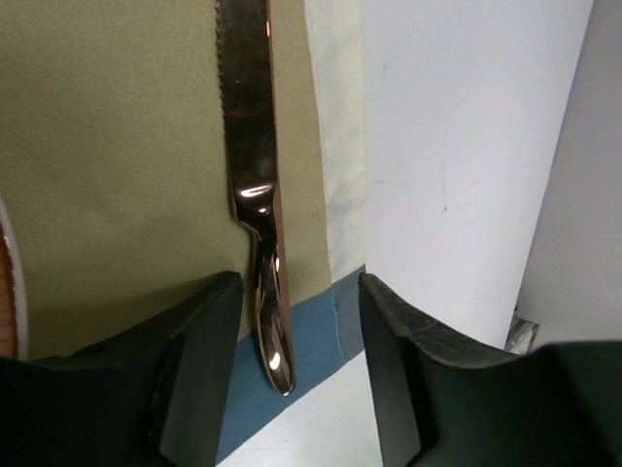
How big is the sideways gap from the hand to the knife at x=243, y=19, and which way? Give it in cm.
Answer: 1.4 centimeters left.
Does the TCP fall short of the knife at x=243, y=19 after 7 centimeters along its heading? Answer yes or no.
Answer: No.
